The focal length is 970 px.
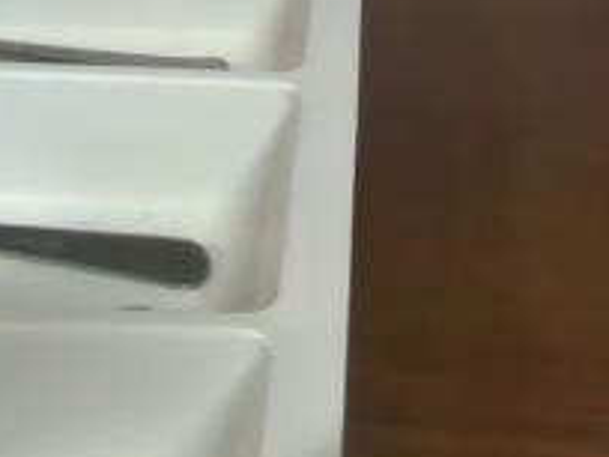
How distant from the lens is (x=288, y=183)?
0.916 feet

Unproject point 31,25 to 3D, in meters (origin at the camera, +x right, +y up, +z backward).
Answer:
(-0.115, 0.087, -0.416)

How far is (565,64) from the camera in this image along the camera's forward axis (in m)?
0.399

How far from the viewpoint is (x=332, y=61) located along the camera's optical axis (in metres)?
0.315

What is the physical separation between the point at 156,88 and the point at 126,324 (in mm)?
105

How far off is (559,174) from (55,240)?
17.8cm

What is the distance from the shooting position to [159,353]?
242 mm

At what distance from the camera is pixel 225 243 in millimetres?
328

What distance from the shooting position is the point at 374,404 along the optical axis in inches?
11.19

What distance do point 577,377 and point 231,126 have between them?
0.445ft

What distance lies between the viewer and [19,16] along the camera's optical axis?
41.4 cm

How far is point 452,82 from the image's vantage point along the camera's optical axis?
390 millimetres

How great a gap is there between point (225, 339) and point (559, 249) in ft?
0.449

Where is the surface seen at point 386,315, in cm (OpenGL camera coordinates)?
(2.6, -2.7, -30.6)

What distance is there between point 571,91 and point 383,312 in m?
0.141

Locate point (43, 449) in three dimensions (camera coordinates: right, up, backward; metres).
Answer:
(-0.068, -0.057, -0.266)

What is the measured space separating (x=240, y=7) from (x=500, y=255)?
157mm

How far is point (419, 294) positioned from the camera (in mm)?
312
